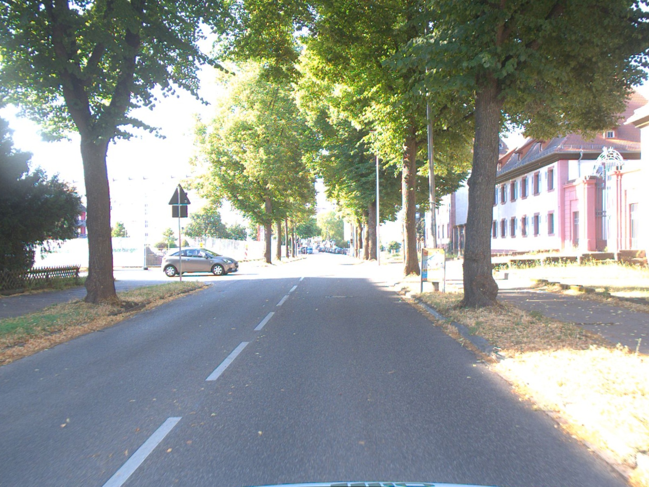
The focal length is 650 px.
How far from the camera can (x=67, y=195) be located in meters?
23.5

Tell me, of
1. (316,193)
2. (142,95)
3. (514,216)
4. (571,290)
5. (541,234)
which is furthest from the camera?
(316,193)

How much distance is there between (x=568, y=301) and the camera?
14.6 metres

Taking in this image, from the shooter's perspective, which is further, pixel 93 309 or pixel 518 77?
pixel 93 309

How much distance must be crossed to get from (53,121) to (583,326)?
1529 centimetres

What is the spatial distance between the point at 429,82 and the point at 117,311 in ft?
27.5

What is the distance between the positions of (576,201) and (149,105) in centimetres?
3297

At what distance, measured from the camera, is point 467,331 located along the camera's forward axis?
10702mm

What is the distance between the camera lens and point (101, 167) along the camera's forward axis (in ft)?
51.1

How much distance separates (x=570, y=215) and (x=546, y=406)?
39451mm

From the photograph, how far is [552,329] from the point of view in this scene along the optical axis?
10.0 m

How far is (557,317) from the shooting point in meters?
11.8

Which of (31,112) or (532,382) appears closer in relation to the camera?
(532,382)

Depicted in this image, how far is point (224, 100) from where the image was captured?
159ft

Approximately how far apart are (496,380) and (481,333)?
2.94m

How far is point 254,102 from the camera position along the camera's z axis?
52569mm

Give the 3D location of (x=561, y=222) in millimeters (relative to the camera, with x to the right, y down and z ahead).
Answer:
(15930, -1362, 43511)

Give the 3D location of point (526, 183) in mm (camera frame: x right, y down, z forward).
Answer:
(15905, -4522, 50937)

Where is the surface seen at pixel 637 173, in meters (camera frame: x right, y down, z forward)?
(16.06, -3.44, 33.06)

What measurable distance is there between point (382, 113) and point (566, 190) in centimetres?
2451

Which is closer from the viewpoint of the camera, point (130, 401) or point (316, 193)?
point (130, 401)

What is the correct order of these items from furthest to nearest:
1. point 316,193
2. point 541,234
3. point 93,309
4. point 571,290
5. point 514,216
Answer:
point 316,193, point 514,216, point 541,234, point 571,290, point 93,309

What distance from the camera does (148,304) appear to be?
17.2 meters
